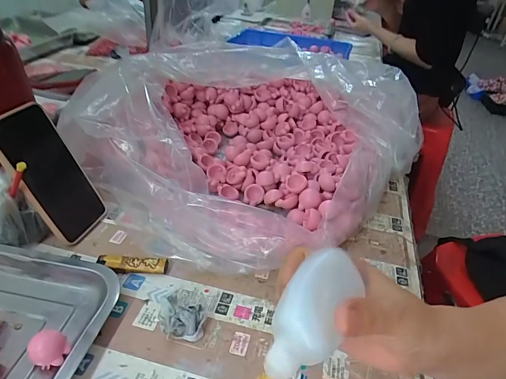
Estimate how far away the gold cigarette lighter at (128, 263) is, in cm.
41.0
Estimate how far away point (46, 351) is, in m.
0.301
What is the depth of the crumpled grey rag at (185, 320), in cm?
34.8
